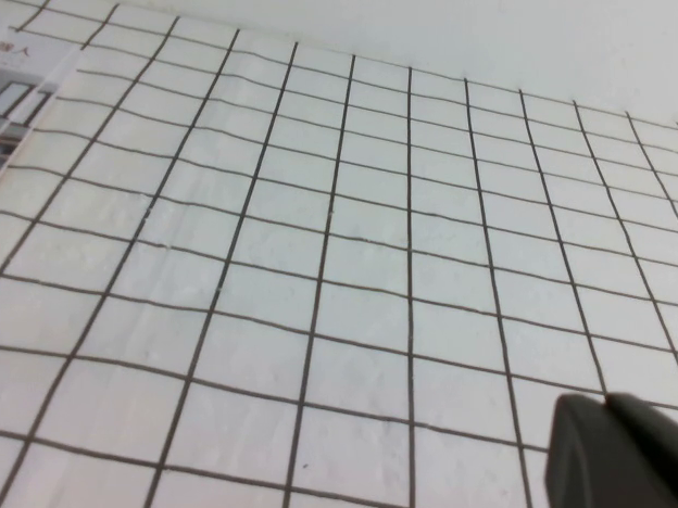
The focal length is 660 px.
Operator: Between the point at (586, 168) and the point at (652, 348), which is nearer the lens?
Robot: the point at (652, 348)
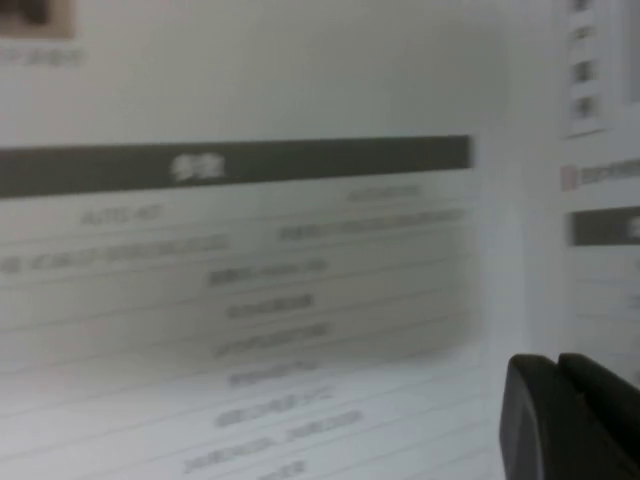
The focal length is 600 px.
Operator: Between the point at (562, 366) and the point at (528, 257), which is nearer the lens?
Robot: the point at (562, 366)
